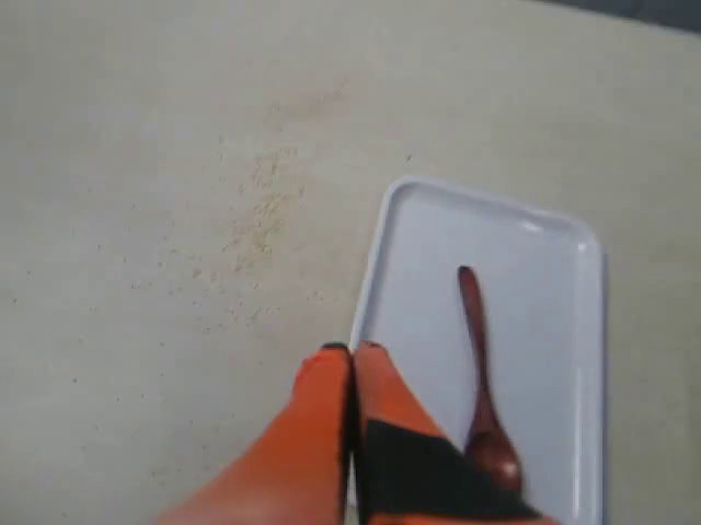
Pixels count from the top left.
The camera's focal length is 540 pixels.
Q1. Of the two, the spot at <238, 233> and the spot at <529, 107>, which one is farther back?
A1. spot at <529, 107>

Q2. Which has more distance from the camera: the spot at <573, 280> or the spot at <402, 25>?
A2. spot at <402, 25>

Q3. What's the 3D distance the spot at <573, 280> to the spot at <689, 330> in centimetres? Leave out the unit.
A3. 10.1

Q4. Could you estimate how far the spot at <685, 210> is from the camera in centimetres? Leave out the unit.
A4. 50.4

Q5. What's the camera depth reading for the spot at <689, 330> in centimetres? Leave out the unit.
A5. 45.1

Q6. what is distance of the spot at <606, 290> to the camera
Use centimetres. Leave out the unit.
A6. 45.4

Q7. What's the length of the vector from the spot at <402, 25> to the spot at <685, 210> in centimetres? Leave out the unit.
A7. 32.5

